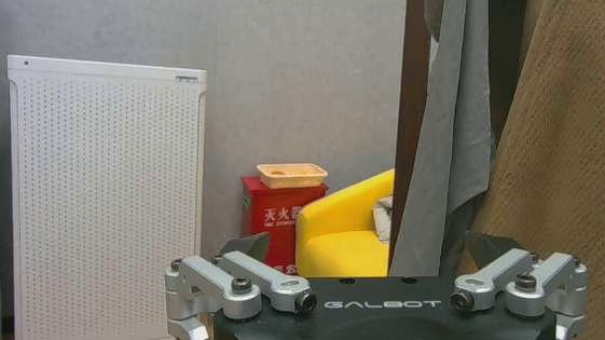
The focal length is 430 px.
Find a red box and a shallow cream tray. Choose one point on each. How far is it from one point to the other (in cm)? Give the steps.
Red box: at (270, 219), depth ≈ 149.4 cm
Shallow cream tray: at (292, 175), depth ≈ 148.7 cm
Gap across the image ≈ 17.6 cm
Depth gap = 149.4 - 148.7 = 0.7 cm
Distance = √(gap across the image² + depth gap²) = √(17.6² + 0.7²) = 17.6 cm
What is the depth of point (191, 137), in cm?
120.4
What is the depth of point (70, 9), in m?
1.224
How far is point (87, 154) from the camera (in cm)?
110.3
